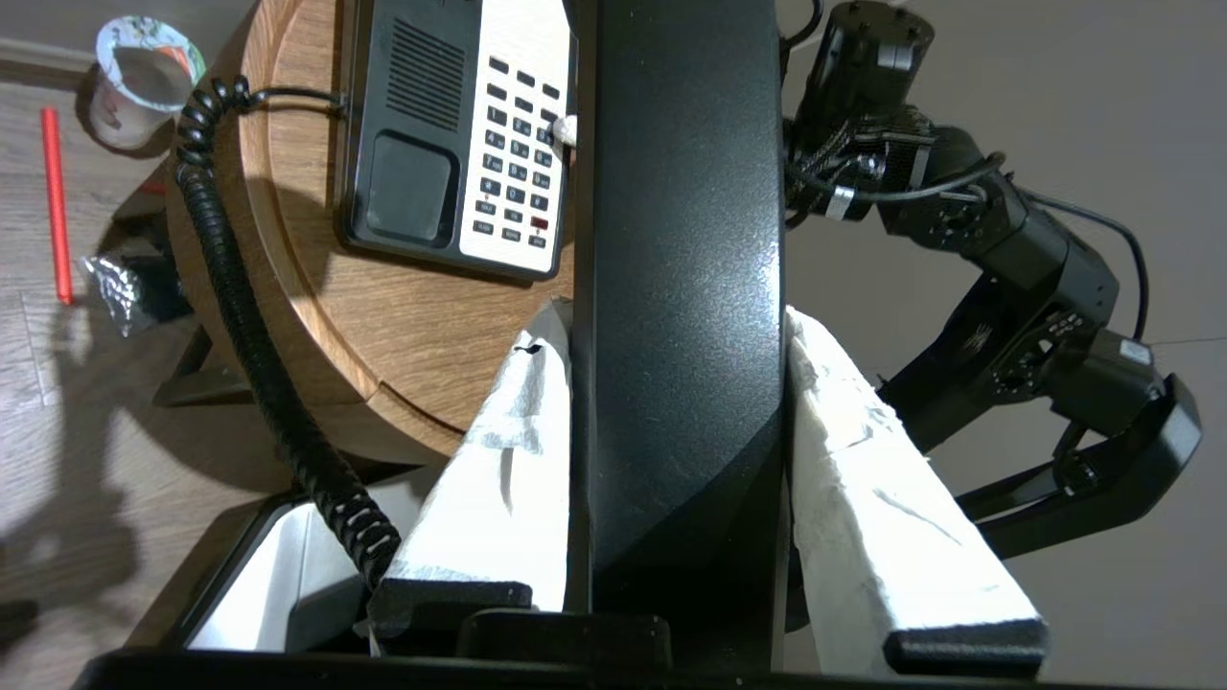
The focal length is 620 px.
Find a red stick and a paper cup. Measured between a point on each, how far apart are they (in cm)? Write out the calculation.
Red stick: pixel (49, 111), depth ≈ 71.8 cm
Paper cup: pixel (150, 63), depth ≈ 65.0 cm
Gap in the image plane ≈ 17.7 cm
Depth gap = 71.8 - 65.0 = 6.8 cm
Total distance = sqrt(gap in the image plane^2 + depth gap^2) = sqrt(17.7^2 + 6.8^2) = 19.0 cm
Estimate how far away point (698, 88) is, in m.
0.098
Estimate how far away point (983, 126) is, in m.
0.832
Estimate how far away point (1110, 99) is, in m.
0.749
